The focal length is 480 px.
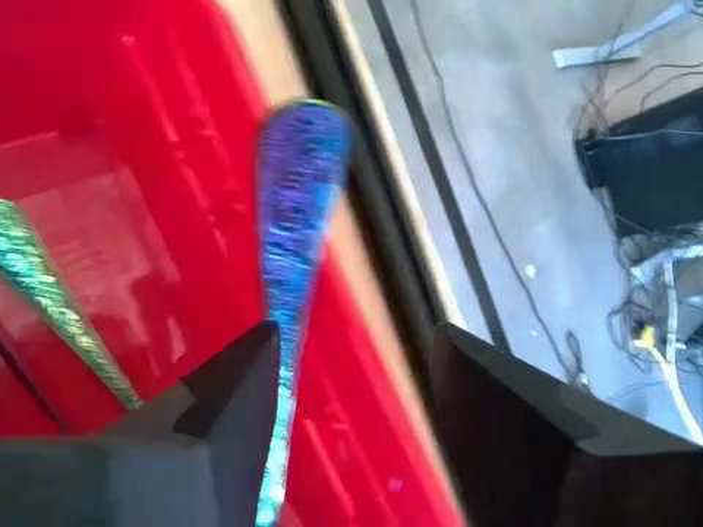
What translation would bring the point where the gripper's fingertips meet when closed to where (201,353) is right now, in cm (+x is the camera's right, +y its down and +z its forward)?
(-6.4, 2.0, 8.4)

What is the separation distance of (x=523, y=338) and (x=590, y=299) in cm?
43.7

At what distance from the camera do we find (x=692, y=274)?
2381mm

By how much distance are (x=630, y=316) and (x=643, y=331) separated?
8.5cm

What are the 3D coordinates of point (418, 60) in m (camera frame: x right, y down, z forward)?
(0.235, -0.728, 1.725)

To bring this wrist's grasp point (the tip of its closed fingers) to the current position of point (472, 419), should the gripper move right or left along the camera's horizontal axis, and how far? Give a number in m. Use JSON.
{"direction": "right", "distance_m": 0.020}

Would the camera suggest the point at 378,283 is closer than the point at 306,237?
No

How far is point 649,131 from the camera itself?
6.451 feet

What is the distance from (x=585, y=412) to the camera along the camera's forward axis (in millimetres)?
69

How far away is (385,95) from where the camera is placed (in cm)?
161.9

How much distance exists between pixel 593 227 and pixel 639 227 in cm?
20.0

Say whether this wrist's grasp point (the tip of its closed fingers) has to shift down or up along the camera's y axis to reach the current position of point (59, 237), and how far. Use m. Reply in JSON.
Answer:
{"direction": "up", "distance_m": 0.027}

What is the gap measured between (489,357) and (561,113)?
2.315m

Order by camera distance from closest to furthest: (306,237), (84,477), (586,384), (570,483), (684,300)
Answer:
(84,477) → (570,483) → (306,237) → (586,384) → (684,300)

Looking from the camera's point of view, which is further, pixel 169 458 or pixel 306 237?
pixel 306 237

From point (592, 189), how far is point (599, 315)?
547 mm

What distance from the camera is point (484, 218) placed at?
177.1cm

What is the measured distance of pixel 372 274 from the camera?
0.247m

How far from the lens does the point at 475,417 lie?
0.283 ft

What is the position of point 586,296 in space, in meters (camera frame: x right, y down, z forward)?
(0.940, 0.132, 1.996)

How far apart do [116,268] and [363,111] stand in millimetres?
144

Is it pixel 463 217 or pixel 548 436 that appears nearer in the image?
pixel 548 436

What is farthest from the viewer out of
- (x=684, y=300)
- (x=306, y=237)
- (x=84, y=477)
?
(x=684, y=300)

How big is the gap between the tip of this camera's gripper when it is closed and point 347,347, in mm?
36

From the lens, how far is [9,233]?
15.3cm

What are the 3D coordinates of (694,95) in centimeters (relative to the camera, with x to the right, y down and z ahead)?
(127.0, -62.4, 186.2)

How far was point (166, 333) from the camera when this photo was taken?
18.8 centimetres
